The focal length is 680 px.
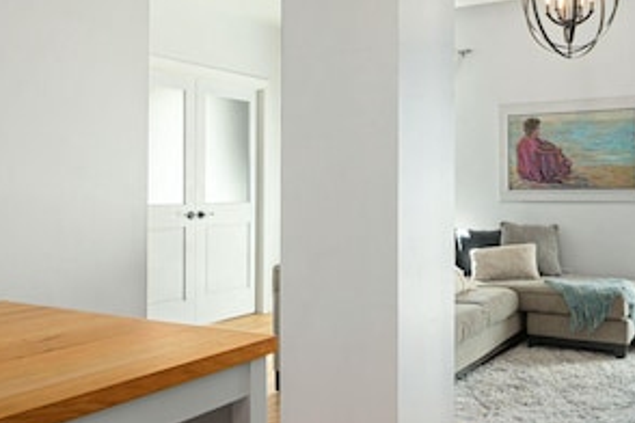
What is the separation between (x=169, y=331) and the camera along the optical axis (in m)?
1.32

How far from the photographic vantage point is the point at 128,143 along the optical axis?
3.69m

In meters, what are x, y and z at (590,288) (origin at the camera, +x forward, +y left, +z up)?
(4.43, -1.84, -0.51)

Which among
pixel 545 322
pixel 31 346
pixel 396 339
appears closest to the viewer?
pixel 31 346

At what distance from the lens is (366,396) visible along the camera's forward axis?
96.7 inches

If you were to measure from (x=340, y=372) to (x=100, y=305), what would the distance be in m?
1.58

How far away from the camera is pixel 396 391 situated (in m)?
2.39

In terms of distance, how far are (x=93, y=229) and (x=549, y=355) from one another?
2927 mm

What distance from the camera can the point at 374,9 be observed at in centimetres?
239

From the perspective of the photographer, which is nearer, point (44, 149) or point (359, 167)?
point (359, 167)

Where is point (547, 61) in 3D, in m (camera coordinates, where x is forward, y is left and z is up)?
(5.49, -1.94, 1.26)

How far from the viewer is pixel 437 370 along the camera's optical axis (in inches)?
105

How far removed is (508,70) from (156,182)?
9.98 feet

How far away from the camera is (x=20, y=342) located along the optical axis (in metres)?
1.27

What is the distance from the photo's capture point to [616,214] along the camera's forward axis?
523 cm

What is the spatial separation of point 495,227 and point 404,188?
3616 mm

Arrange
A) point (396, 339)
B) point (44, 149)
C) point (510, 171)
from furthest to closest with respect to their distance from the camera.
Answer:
point (510, 171) → point (44, 149) → point (396, 339)

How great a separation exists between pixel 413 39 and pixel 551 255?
329 cm

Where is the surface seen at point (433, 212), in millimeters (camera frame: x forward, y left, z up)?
(2597, -452, -1)

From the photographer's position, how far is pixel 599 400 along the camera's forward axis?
137 inches

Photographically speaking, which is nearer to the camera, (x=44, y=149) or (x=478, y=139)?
(x=44, y=149)

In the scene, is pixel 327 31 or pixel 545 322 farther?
pixel 545 322

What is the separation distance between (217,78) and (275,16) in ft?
2.36
